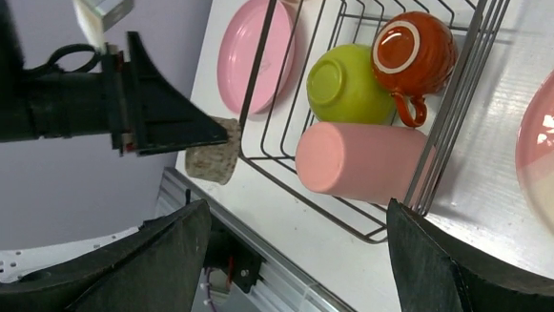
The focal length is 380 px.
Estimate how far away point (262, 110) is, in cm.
62.2
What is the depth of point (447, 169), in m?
0.397
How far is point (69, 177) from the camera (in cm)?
73.2
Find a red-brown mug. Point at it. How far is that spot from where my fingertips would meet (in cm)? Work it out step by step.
Where the fingertips would meet: at (296, 209), depth: about 14.9 cm
Red-brown mug: at (413, 48), depth: about 34.1 cm
Ahead = object depth - fingertip depth = 34.1 - 14.9 = 19.2 cm
Right of the fingertips: about 10.0 cm
Down from the fingertips: about -12.3 cm
Distance = sqrt(ahead^2 + right^2 + down^2) = sqrt(19.2^2 + 10.0^2 + (-12.3)^2) = 24.9 cm
